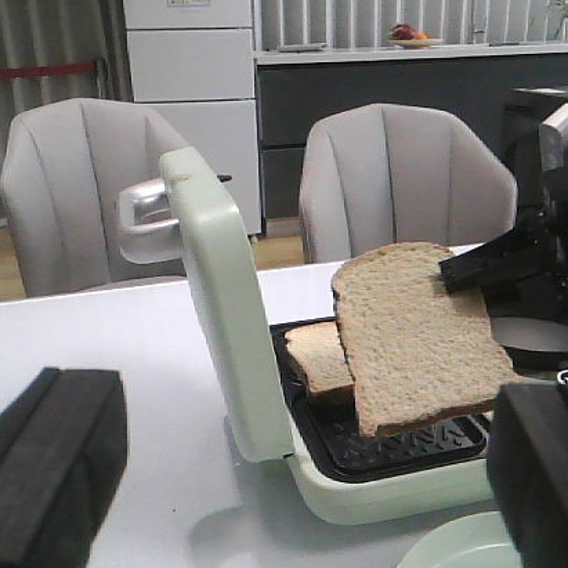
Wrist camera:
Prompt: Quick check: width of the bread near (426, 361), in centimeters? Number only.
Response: 9.8

